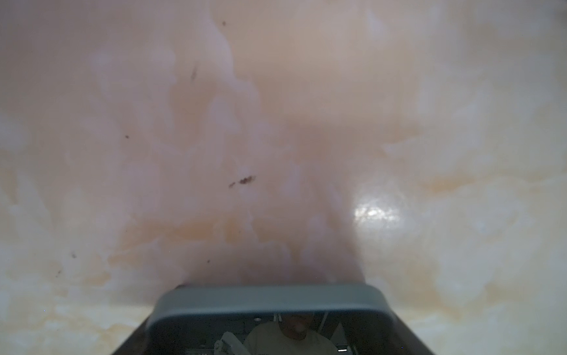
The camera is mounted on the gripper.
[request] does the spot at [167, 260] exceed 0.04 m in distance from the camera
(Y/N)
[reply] Y
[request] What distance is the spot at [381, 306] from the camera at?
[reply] 0.081 m
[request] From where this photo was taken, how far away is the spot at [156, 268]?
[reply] 0.085 m
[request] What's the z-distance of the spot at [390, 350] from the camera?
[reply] 0.073 m
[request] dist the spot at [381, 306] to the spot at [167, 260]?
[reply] 0.082 m
